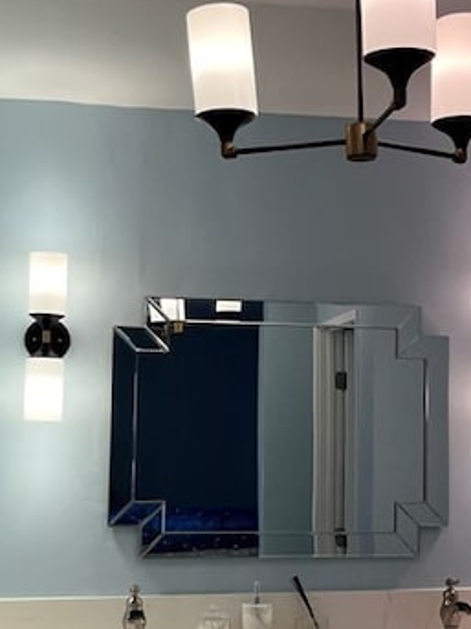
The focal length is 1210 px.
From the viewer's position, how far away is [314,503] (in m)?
3.67

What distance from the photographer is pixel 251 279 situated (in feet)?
12.3

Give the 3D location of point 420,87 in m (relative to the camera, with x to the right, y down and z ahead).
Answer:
(0.52, -0.64, 3.42)

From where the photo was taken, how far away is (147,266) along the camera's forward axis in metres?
3.71

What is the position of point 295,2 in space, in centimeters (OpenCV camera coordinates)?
(13, -68, 267)

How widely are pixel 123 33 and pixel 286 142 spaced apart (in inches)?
33.6

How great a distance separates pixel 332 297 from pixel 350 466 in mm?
530

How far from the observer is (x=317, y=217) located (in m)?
3.82

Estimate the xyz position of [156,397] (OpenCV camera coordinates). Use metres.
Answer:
(-0.23, 0.25, 3.64)

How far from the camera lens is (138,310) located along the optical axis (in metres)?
3.69

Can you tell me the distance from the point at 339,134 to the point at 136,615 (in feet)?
5.27

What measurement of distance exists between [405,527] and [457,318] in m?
0.68

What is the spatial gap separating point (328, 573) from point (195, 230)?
113 cm

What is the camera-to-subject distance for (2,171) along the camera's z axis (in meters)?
3.67

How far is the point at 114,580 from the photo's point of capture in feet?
11.8

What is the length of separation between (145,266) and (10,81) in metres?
0.67

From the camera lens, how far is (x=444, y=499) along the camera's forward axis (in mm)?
3763

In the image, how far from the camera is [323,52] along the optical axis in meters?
3.20
